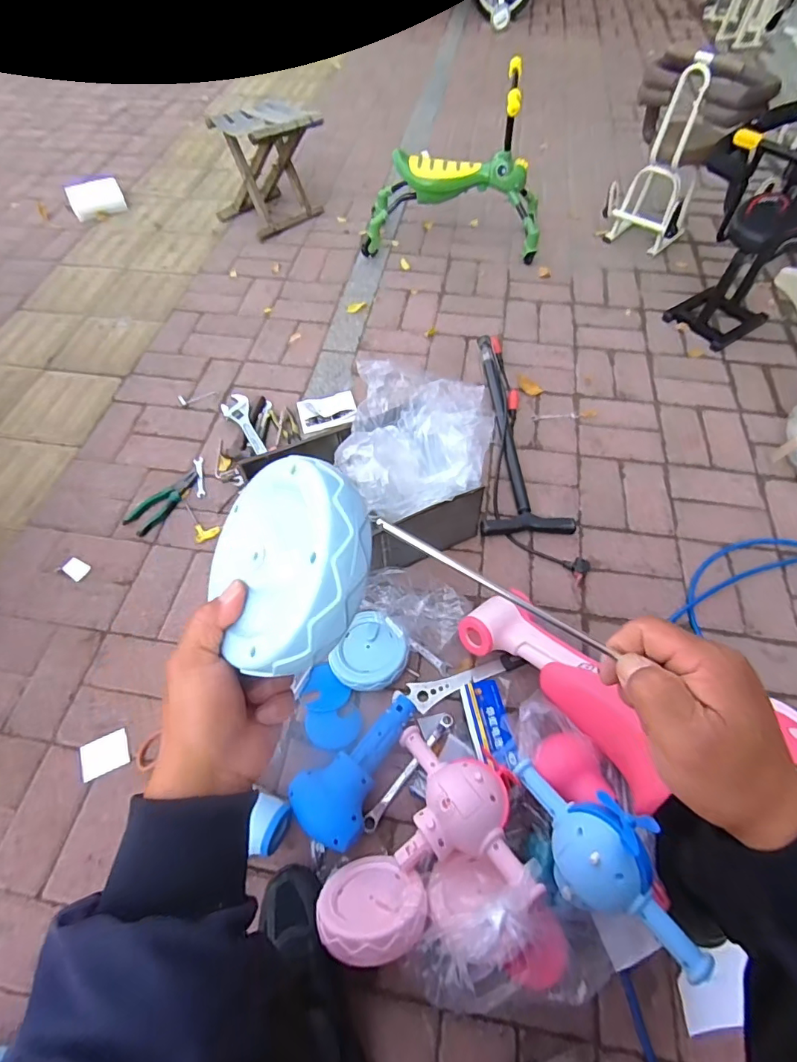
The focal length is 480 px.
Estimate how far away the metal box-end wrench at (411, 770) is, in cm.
79.0
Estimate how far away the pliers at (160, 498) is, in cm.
107.9
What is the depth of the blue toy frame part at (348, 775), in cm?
76.3
